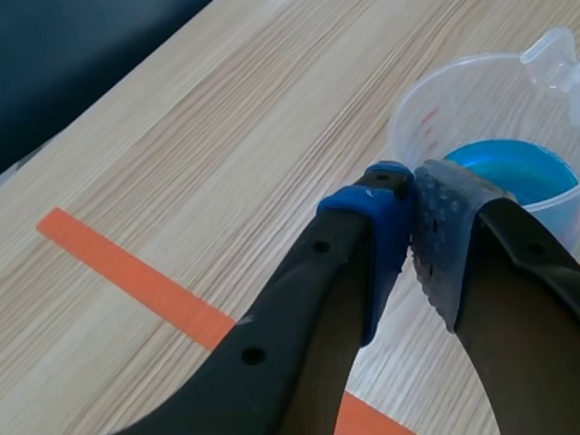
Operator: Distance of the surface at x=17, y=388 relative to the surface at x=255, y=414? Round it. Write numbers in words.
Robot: Twelve inches
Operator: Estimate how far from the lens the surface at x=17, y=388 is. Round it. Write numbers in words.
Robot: Thirteen inches
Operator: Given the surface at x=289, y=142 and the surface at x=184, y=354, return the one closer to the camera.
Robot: The surface at x=184, y=354
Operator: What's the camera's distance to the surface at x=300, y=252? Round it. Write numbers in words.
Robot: Four inches
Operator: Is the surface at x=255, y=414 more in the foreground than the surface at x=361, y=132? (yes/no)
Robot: Yes
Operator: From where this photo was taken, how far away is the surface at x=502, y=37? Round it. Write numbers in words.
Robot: Fifteen inches
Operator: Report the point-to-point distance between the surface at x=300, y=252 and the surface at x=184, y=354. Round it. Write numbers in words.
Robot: Nine inches
